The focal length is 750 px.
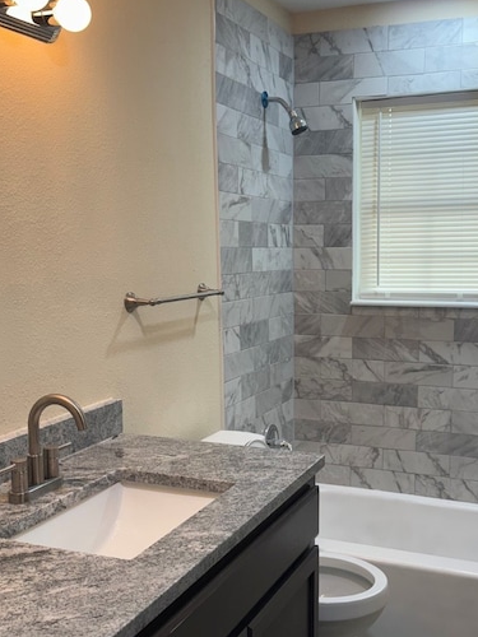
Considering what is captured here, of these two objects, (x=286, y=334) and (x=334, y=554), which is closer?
(x=334, y=554)

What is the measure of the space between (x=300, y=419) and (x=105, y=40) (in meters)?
2.07

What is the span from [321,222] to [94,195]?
159 cm

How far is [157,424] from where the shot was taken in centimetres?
247

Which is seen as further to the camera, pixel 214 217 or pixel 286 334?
pixel 286 334

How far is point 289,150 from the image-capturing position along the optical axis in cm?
348

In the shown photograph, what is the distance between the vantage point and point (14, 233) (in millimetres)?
1834

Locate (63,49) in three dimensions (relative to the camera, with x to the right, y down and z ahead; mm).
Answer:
(-448, -688, 1981)

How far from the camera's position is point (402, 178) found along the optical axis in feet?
11.2

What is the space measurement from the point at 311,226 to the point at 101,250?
1563mm

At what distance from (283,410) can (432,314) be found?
2.70 ft

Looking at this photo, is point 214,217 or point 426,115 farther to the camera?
point 426,115

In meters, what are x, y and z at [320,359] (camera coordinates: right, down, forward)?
(0.39, 0.20, 3.58)

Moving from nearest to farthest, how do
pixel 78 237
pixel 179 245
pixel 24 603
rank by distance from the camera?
pixel 24 603, pixel 78 237, pixel 179 245

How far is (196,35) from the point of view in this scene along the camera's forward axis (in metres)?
2.65

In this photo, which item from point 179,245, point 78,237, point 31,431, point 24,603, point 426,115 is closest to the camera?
point 24,603

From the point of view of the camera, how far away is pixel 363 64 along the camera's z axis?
3.34m

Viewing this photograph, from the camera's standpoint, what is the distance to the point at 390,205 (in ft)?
11.3

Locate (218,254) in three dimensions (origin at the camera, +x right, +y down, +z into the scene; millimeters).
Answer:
(-74, -238, 2820)

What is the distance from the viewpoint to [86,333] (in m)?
2.10

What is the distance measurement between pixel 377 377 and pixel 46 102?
2.08m

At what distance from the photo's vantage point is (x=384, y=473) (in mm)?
3498

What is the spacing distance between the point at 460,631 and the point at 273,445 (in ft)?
3.05
